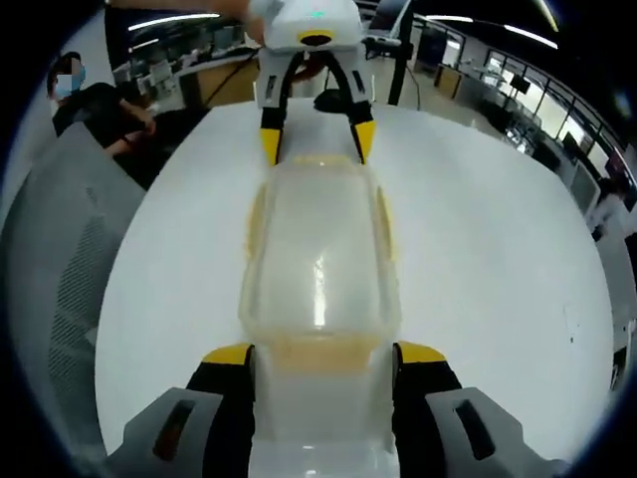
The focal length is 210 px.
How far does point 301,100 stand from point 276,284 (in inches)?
14.35

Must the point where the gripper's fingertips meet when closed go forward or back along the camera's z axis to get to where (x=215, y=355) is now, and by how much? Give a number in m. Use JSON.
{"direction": "back", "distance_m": 0.043}

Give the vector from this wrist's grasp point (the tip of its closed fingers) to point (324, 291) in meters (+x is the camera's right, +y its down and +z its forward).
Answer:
(-0.009, -0.022, 0.021)

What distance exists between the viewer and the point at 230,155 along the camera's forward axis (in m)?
0.233

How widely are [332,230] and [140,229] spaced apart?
210 millimetres

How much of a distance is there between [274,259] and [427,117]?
0.431m

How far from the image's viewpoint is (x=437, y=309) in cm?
14.3

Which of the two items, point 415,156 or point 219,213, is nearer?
point 219,213

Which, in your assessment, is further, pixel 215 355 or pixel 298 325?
pixel 298 325

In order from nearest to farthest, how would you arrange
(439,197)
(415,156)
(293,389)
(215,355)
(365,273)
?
1. (215,355)
2. (293,389)
3. (365,273)
4. (439,197)
5. (415,156)

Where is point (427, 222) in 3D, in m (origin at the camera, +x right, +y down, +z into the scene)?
(0.104, -0.022, 0.187)

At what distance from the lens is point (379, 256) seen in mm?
165

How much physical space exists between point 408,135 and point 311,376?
0.339 meters

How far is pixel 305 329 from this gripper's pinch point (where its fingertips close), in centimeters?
2.3

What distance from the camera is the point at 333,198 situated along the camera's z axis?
0.195m

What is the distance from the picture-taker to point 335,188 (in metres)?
0.203

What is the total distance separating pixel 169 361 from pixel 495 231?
13.74 inches

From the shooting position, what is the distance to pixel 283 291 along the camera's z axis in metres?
0.146

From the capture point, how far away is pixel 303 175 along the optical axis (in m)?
0.211

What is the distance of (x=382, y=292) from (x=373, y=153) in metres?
0.177

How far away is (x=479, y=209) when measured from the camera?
206 millimetres

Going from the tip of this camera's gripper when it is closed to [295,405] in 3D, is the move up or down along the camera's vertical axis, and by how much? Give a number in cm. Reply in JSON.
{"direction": "down", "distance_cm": 4.8}

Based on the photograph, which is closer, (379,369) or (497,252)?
(379,369)

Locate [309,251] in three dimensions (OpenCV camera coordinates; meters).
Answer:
(-0.009, 0.005, 0.165)

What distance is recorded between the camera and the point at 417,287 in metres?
0.152

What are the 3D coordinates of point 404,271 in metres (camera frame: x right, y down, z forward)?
(0.067, 0.021, 0.159)

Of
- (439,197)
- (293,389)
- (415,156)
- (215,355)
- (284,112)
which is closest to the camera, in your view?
(215,355)
